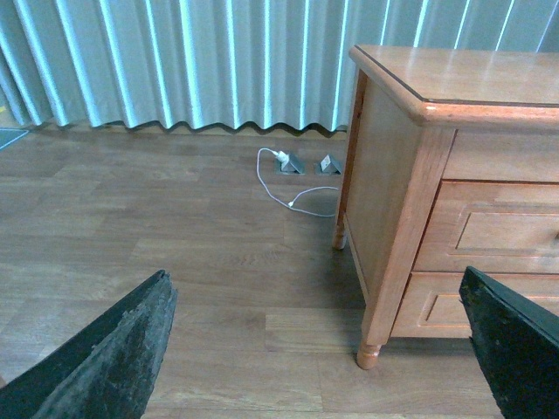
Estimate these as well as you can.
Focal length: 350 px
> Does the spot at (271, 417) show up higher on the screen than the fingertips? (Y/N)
N.
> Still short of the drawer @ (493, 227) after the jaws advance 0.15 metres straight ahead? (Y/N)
Y
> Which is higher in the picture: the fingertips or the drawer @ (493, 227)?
In the picture, the drawer @ (493, 227) appears higher than the fingertips.
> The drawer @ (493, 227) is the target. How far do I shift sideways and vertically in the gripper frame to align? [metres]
You'd move 0.275 metres right and 0.173 metres down.
